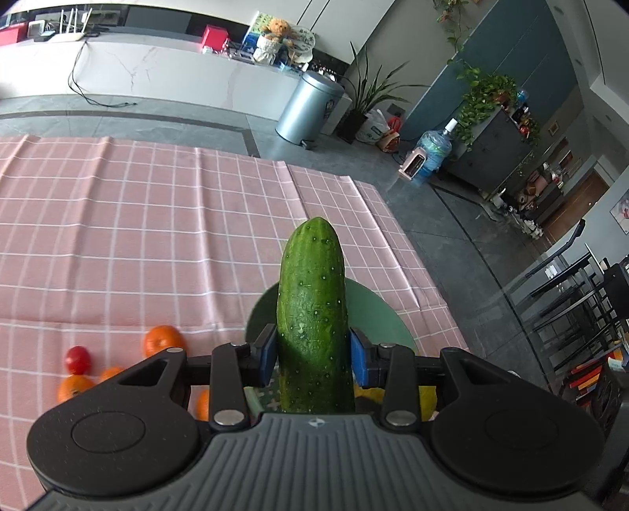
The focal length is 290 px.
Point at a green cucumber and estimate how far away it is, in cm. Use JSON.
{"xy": [312, 314], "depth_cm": 13.4}
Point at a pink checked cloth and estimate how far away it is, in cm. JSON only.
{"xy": [137, 236], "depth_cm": 30.7}
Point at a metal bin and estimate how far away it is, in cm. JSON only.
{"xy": [308, 106], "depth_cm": 138.8}
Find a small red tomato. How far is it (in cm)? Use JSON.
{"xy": [77, 358], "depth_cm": 17.9}
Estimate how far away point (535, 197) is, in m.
3.84
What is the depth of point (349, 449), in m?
0.05
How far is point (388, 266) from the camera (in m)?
0.51
